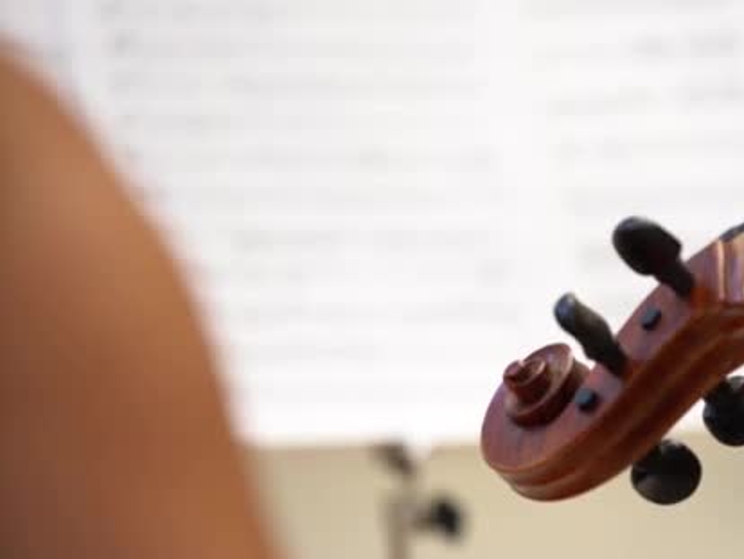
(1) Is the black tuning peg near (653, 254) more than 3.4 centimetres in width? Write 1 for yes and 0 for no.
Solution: 0
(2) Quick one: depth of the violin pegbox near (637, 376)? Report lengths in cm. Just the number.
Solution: 64.0
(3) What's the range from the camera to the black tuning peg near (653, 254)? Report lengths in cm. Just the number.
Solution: 62.7
